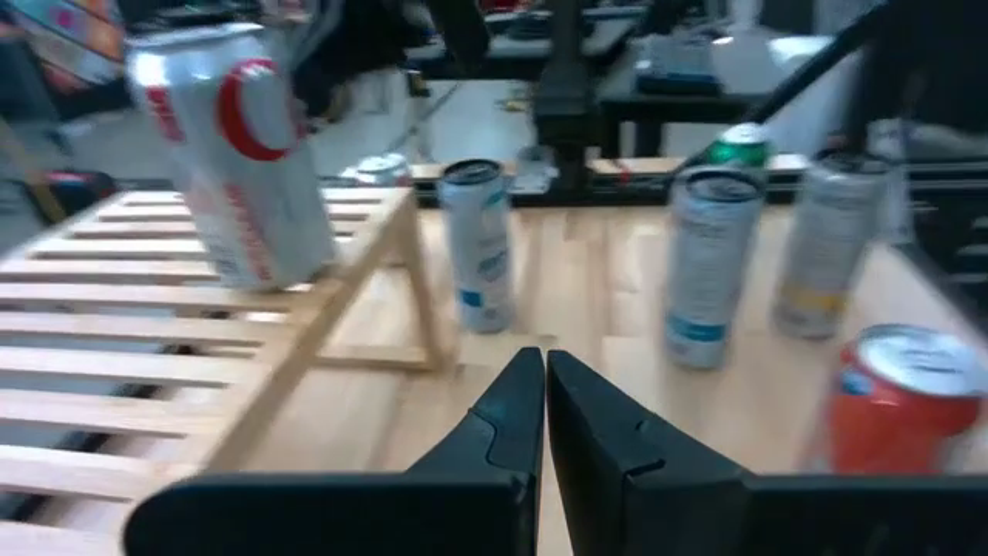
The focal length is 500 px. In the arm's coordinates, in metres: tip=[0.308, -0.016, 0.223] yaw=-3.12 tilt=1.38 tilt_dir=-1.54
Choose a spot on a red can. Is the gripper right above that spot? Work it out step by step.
Red can: pixel (903, 402)
Spot straight below the gripper: below the picture
Offset right in the picture ≈ 0.176 m
Offset up in the picture ≈ 0.089 m
Picture right, in the arm's axes = (cos(yaw), sin(yaw)) = (cos(-3.12), sin(-3.12)) = (-1.000, -0.022)
Picture up, in the arm's axes = (-sin(yaw), cos(yaw)) = (0.022, -1.000)
Move = offset right · picture right + offset up · picture up = 0.176 · (-1.000, -0.022) + 0.089 · (0.022, -1.000) = (-0.174, -0.093) m
Target = tip + move = (0.308, -0.016) + (-0.174, -0.093) = (0.134, -0.109) m
Length of the move = √((-0.174)² + (-0.093)²) = 0.197 m
Lined up (within 0.02 m)? 0.197 ≥ 0.02, so no
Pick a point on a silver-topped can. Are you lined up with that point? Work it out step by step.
Silver-topped can: pixel (471, 184)
Spot straight below the gripper: below the picture
Offset right in the picture ≈ -0.036 m
Offset up in the picture ≈ 0.305 m
Picture right, in the arm's axes = (cos(yaw), sin(yaw)) = (cos(-3.12), sin(-3.12)) = (-1.000, -0.022)
Picture up, in the arm's axes = (-sin(yaw), cos(yaw)) = (0.022, -1.000)
Move = offset right · picture right + offset up · picture up = -0.036 · (-1.000, -0.022) + 0.305 · (0.022, -1.000) = (0.043, -0.304) m
Target = tip + move = (0.308, -0.016) + (0.043, -0.304) = (0.351, -0.320) m
Length of the move = √(0.043² + (-0.304)²) = 0.307 m
Lined up (within 0.02 m)? 0.307 ≥ 0.02, so no
